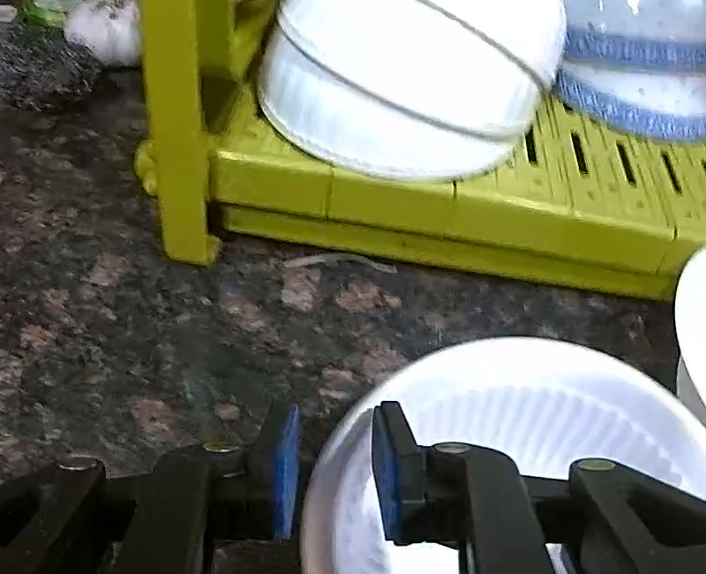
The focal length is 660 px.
Who's farther from the camera here, the point @ x=43, y=64 or the ribbed white plastic bowl @ x=542, y=439? The point @ x=43, y=64
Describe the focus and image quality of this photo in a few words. Slightly soft, with bright whites
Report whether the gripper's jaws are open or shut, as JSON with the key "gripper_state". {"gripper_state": "open"}
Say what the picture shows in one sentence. A two-fingered gripper is over a white ribbed dish on a dark speckled counter, with a yellow-green rack holding white and blue-banded dishes behind it.
Judging from the image, how far is pixel x=523, y=271 from the ribbed white plastic bowl @ x=542, y=439? 10.5 centimetres
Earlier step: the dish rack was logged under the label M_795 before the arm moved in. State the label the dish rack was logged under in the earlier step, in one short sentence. The dish rack was logged under the label M_795.
What's the distance from my viewpoint to pixel x=9, y=377? 23.7 centimetres
